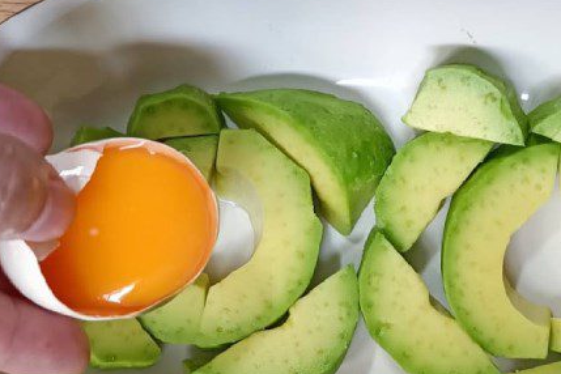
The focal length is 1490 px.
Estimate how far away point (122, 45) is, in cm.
37.2
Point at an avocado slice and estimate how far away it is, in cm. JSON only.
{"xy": [273, 239], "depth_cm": 37.2}
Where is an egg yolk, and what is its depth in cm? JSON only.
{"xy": [134, 233], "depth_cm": 34.6}
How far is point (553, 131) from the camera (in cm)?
36.6
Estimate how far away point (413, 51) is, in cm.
38.3
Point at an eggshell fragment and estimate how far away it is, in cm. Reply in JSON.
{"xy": [37, 253], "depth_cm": 33.0}
